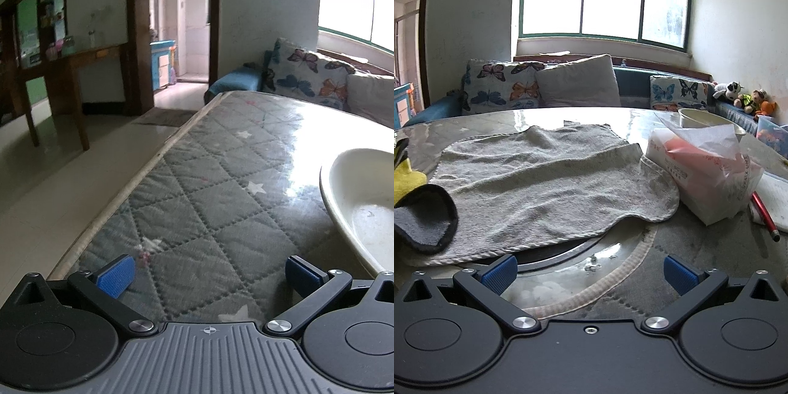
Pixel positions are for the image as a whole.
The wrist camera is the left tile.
Q: Pick the farther one: the worktop @ 211,196 or the point at 362,108.
A: point at 362,108
Q: what's the real distance the point at 123,220 to the point at 242,19
Measure in metres.
A: 1.89
Q: What's the z-distance of the point at 28,135 from the camera? Measure in metres.
A: 2.09
Q: Find the depth of the point at 145,253. Measure in metres.
A: 0.17
Q: camera to the point at 344,39 distance pls
Measure in metres.
A: 1.58
Q: Looking at this photo, what's the depth of the point at 242,19? Measure in metres.
A: 1.41
Q: farther from camera: the point at 123,220 or the point at 165,47?
A: point at 165,47
